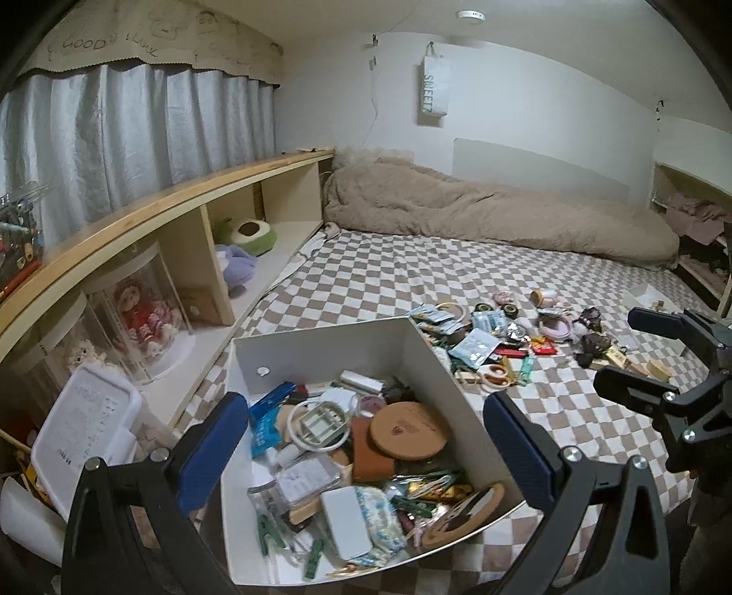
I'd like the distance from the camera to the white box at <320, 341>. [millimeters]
It's 402 millimetres away.

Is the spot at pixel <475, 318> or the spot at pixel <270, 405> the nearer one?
Closer: the spot at pixel <270, 405>

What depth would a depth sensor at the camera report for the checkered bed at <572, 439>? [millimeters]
The checkered bed at <572, 439> sits about 337 millimetres away.

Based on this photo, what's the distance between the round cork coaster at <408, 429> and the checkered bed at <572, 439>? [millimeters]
Roughly 299 millimetres.

